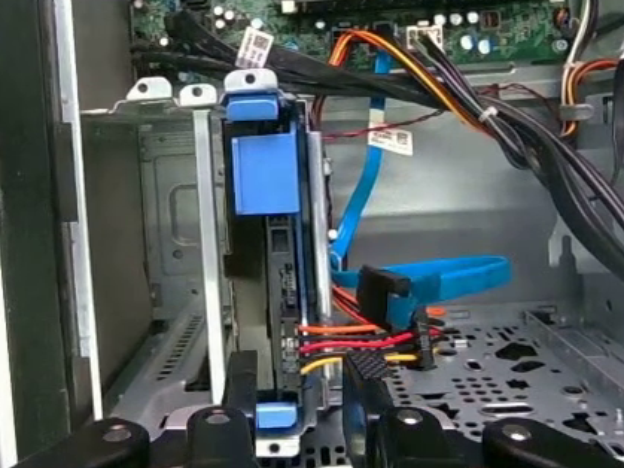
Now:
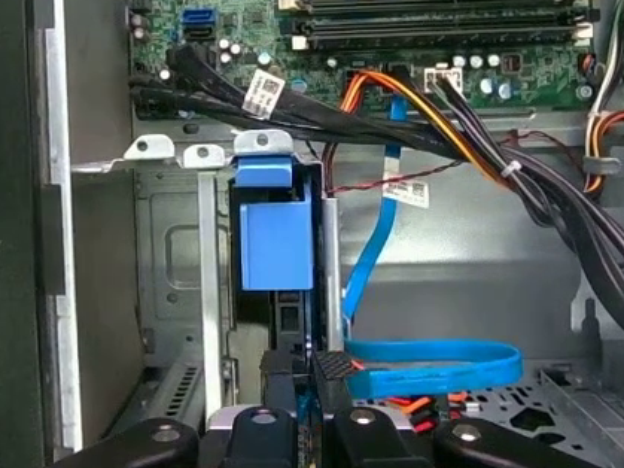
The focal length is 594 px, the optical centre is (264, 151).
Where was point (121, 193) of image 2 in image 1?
[127, 154]
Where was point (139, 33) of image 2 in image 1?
[138, 3]
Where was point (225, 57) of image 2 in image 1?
[220, 23]
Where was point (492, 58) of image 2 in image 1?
[471, 16]
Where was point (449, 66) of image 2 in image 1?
[430, 24]
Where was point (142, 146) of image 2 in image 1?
[142, 88]
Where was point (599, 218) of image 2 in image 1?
[570, 156]
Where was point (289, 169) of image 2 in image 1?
[275, 103]
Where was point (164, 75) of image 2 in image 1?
[163, 42]
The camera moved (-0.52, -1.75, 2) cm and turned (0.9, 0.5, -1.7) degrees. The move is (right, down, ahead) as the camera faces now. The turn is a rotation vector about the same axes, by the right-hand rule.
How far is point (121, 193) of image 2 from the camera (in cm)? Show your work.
Match in image 1: (127, 154)
Lens distortion: small
With the camera's turn undone = (127, 154) rotated by (-0.9, -0.5, 1.7) degrees = (121, 159)
Shift in y = 159 - 193 = -34 px
Pixels from centre = 159 - 151 = 8 px
Depth = (focal length · move down - pixels from centre · move ahead) / shift = (594 · (-1.75) - 8 · 2) / (-34) = (-1039.5 - 16) / (-34) = -1055.5 / (-34) = 31.0 cm
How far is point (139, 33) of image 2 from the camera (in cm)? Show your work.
Match in image 1: (138, 3)
Lens distortion: small
With the camera's turn undone = (138, 3) rotated by (-0.9, -0.5, 1.7) degrees = (137, 9)
Shift in y = 9 - 33 = -24 px
Pixels from centre = 9 - 151 = -142 px
Depth = (focal length · move down - pixels from centre · move ahead) / shift = (594 · (-1.75) - (-142) · 2) / (-24) = (-1039.5 - (-284)) / (-24) = -755.5 / (-24) = 31.5 cm
